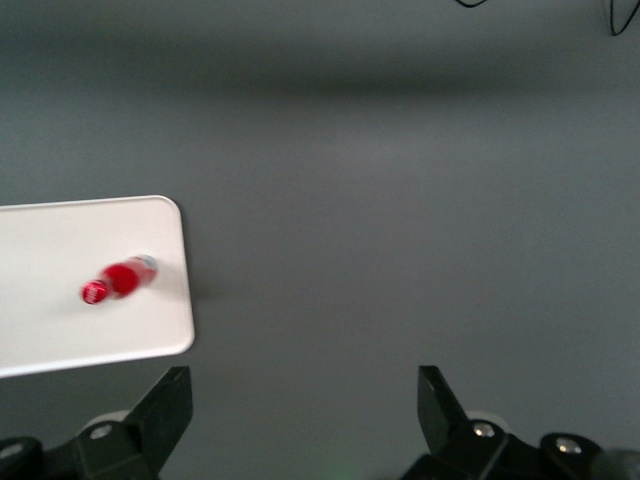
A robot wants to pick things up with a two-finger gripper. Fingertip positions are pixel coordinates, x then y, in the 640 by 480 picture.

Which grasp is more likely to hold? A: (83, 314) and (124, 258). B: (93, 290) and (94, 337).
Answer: A

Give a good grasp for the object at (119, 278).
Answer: [[105, 314], [116, 261]]

